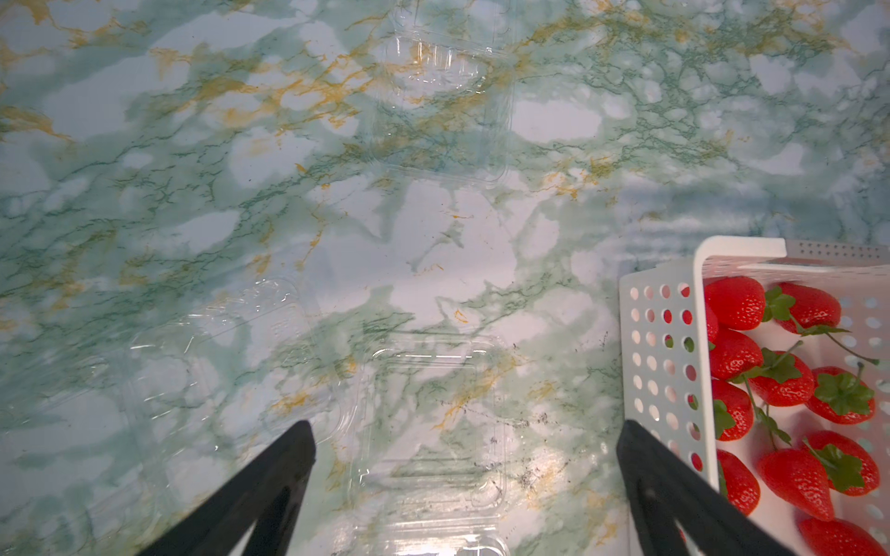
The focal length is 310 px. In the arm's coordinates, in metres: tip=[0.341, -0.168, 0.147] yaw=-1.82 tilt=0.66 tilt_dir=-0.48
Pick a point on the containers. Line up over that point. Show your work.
Containers: at (428, 386)
Where the gripper would land: (428, 370)
Error right in the image ≈ 0.000 m
Error up in the image ≈ -0.010 m
Image right, in the arm's axes = (cos(yaw), sin(yaw)) = (cos(-1.82), sin(-1.82)) = (-0.247, -0.969)
Image up, in the arm's axes = (-sin(yaw), cos(yaw)) = (0.969, -0.247)
Move = error right × image right + error up × image up = 0.000 × (-0.247, -0.969) + (-0.010) × (0.969, -0.247) = (-0.010, 0.002) m
Goal = tip + move = (0.341, -0.168) + (-0.010, 0.002) = (0.331, -0.166) m
Distance to move = √((-0.010)² + 0.002²) = 0.010 m
Lined up to begin with (within 0.02 m)? 0.010 < 0.02, so yes
